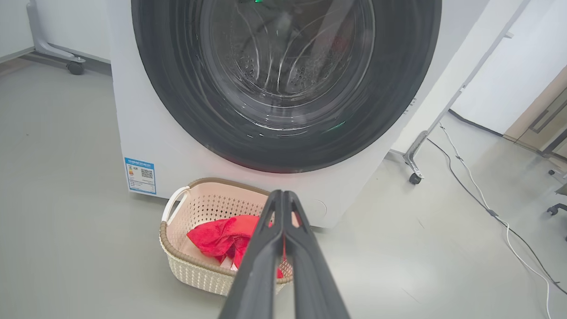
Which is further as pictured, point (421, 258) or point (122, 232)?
point (421, 258)

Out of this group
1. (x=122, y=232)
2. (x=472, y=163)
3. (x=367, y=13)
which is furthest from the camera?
(x=472, y=163)

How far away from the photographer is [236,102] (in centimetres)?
45.3

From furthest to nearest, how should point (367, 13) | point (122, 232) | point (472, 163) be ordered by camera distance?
1. point (472, 163)
2. point (122, 232)
3. point (367, 13)

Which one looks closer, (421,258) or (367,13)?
(367,13)

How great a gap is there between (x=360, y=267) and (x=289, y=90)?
503 millimetres

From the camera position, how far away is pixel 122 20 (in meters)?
0.347

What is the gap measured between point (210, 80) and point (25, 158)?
55.0 centimetres

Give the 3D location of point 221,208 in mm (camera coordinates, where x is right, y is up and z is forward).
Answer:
(-148, -118, 559)

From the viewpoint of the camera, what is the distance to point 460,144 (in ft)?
6.543

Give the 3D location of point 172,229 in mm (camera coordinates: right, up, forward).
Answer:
(-207, -132, 434)

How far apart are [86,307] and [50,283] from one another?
0.081 meters

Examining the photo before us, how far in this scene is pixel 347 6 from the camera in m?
0.360

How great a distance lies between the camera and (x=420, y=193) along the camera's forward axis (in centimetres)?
108.9

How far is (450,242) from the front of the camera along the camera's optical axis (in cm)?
86.3

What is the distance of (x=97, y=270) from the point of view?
0.422 meters

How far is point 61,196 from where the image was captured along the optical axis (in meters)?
0.506

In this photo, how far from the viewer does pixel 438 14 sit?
0.305 meters

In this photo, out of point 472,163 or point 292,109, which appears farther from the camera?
point 472,163

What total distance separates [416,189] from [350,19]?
3.163ft

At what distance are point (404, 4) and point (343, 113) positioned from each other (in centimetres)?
18.1

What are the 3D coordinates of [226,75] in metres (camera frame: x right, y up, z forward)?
(-0.106, 0.156, 0.434)

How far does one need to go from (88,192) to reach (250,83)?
0.467 m
